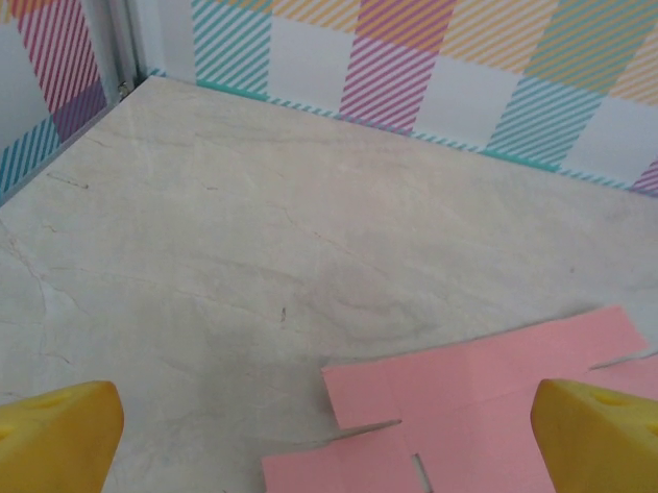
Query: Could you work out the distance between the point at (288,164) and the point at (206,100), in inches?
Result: 5.3
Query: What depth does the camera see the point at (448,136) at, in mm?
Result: 468
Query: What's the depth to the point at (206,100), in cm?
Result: 43.7
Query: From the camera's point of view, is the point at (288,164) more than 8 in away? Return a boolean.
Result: true
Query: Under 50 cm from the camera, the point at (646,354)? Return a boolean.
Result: true
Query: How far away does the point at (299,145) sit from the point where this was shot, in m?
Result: 0.405
